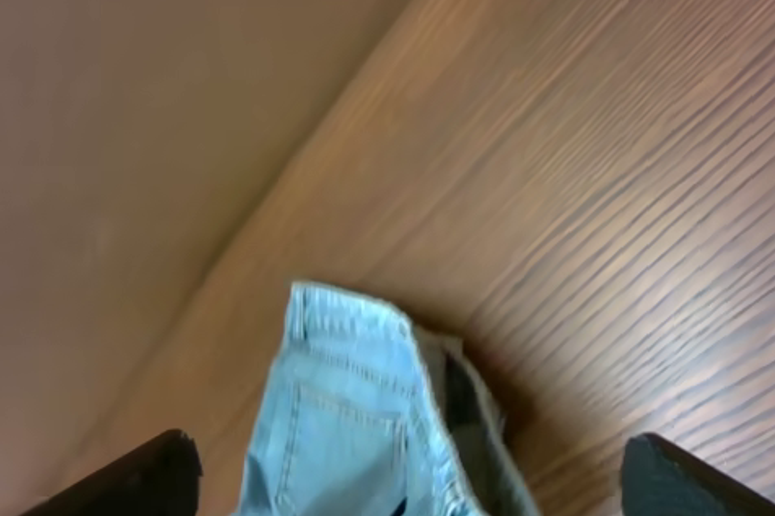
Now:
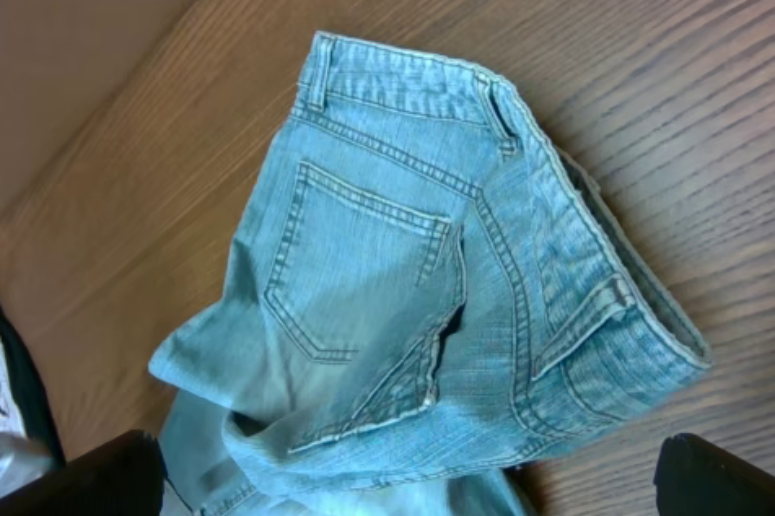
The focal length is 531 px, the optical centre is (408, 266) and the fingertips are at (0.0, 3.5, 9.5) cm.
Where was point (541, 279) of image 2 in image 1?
[432, 477]
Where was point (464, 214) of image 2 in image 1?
[409, 417]
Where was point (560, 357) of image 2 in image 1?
out of view
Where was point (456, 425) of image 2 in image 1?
out of view
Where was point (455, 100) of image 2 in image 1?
[385, 329]
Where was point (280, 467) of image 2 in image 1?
out of view
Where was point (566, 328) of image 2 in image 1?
out of view
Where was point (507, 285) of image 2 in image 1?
[426, 481]
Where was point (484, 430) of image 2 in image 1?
out of view
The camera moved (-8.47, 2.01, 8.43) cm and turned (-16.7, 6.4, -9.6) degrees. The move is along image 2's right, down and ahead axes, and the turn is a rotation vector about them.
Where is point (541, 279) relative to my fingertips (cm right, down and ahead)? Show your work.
In image 1: (432, 477)
Lens distortion: small
Without the rotation = (432, 477) rotated by (16.7, -6.4, 9.6) degrees = (352, 309)
Shift in x = 352 − 541 = -189 px
Pixels from centre = 352 − 408 = -56 px
Depth = (focal length × move right − pixels from centre × move ahead) / shift = (531 × (-8.47) − (-56) × 8.43) / (-189) = (-4497.57 − (-472.08)) / (-189) = -4025.49 / (-189) = 21.3 cm
Right of the camera = (x − centre x) × depth / focal length = (541 − 408) × 21.3 / 531 = 5.3 cm
Down from the camera = (y − centre y) × depth / focal length = (279 − 266) × 21.3 / 531 = 0.5 cm
Offset = (right, down, depth) − fingertips = (5.3, 0.5, 21.3) − (0.0, 3.5, 9.5) = (5.3, -3.0, 11.8) cm
Would closing now pinch that exact spot? no
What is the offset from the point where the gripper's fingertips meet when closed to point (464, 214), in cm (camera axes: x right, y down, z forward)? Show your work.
In image 1: (409, 417)
Lens distortion: small
Without the rotation = (409, 417) rotated by (16.7, -6.4, 9.6) degrees = (339, 253)
Shift in x = 339 − 464 = -125 px
Pixels from centre = 339 − 408 = -69 px
Depth = (focal length × move right − pixels from centre × move ahead) / shift = (531 × (-8.47) − (-69) × 8.43) / (-125) = (-4497.57 − (-581.67)) / (-125) = -3915.9 / (-125) = 31.3 cm
Right of the camera = (x − centre x) × depth / focal length = (464 − 408) × 31.3 / 531 = 3.3 cm
Down from the camera = (y − centre y) × depth / focal length = (214 − 266) × 31.3 / 531 = -3.1 cm
Offset = (right, down, depth) − fingertips = (3.3, -3.1, 31.3) − (0.0, 3.5, 9.5) = (3.3, -6.6, 21.8) cm
Would closing now pinch that exact spot? no
